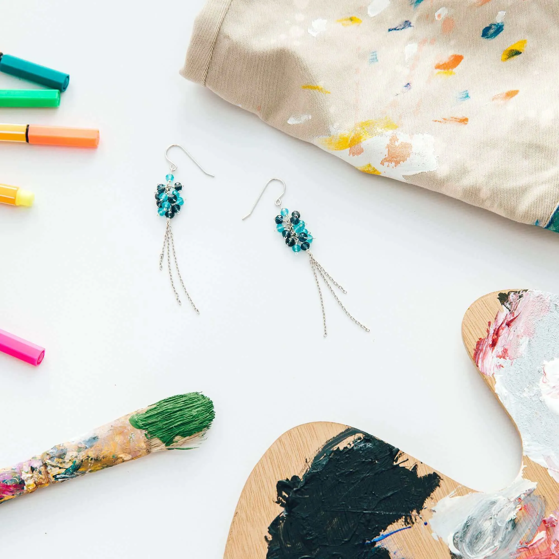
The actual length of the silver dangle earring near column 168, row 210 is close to 7.7 cm.
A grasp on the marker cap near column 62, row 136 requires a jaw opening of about 0.9 cm.
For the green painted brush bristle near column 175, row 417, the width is 2.0 cm.
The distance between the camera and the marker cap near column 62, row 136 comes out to 43.1 cm.
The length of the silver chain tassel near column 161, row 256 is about 4.9 cm.
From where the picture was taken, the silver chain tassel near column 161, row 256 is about 42.7 cm away.
